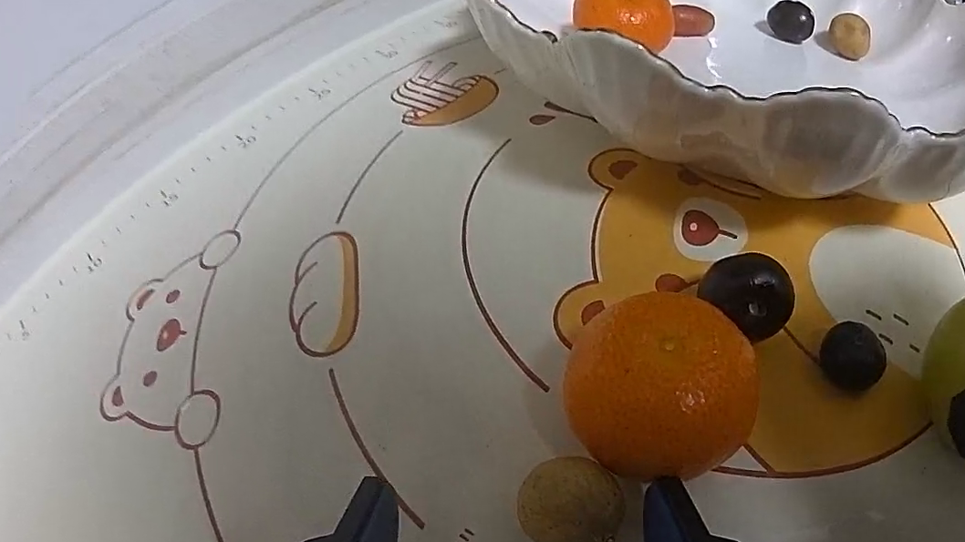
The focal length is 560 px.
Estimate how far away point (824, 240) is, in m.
0.179
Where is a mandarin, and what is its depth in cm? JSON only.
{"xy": [660, 382], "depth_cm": 11.3}
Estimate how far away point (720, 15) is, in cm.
27.6
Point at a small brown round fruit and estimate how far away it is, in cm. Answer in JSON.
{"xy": [569, 501], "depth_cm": 11.5}
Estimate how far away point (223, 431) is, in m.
0.152
